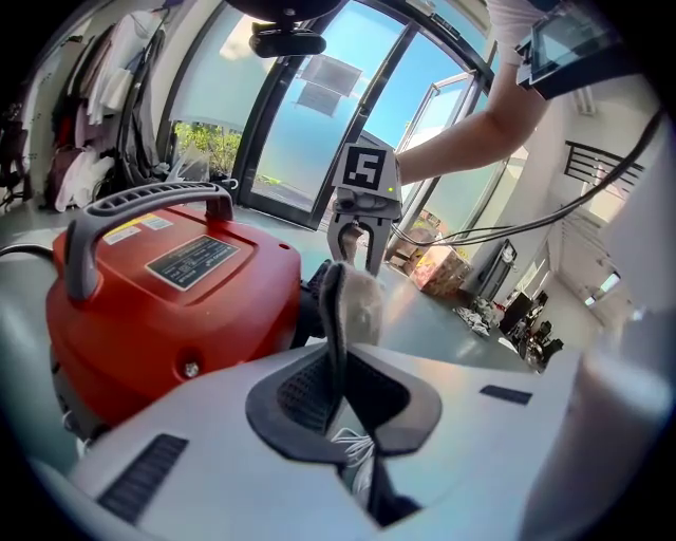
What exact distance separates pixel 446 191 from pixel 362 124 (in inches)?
44.28

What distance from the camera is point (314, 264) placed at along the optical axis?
100.2 cm

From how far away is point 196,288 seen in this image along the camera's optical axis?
67 mm

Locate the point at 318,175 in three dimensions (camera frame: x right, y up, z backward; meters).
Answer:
(-0.156, 0.759, -1.199)

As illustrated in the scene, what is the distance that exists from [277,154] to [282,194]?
13.19 inches

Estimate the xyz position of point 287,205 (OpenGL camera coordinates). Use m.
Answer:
(-0.432, 0.548, -1.308)

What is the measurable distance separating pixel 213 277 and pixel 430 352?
1.047 m

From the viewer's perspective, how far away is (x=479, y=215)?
5.144ft

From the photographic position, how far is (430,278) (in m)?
1.408

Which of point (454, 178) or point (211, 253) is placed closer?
point (211, 253)

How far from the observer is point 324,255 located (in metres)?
1.176

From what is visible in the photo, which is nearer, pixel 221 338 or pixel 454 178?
pixel 221 338

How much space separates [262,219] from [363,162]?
49.23 inches

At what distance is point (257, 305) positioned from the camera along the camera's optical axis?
0.076 metres

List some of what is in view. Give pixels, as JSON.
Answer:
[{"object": "fabric", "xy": [354, 300]}]

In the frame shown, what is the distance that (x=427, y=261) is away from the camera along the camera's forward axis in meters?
1.476

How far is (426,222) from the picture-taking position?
64.65 inches
